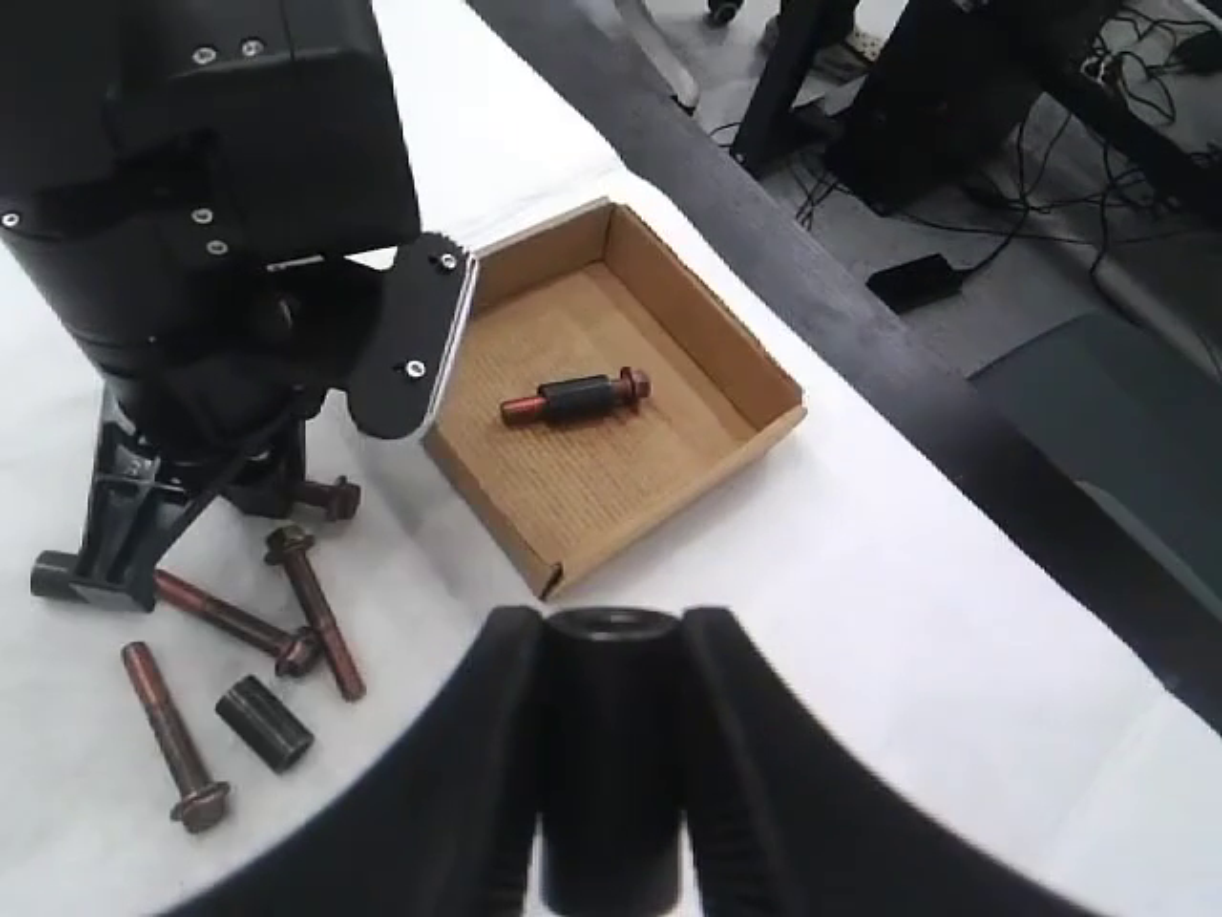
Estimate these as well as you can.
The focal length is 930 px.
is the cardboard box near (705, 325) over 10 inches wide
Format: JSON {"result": false}
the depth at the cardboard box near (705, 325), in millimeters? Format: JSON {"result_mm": 476}
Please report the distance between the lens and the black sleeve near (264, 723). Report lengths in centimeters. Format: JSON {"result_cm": 34.3}
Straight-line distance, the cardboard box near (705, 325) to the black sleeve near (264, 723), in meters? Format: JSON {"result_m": 0.270}
